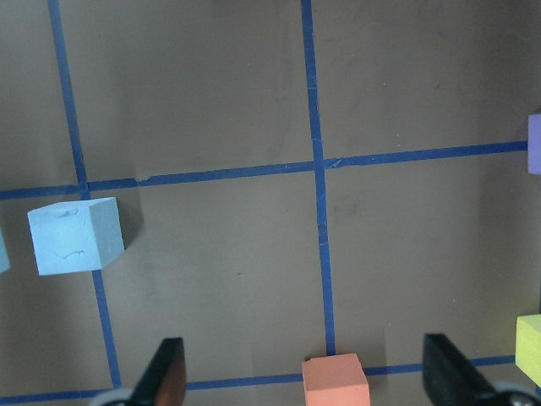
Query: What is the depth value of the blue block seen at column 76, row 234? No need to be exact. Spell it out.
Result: Thirty-five centimetres.
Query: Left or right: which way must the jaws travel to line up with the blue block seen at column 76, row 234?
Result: Left.
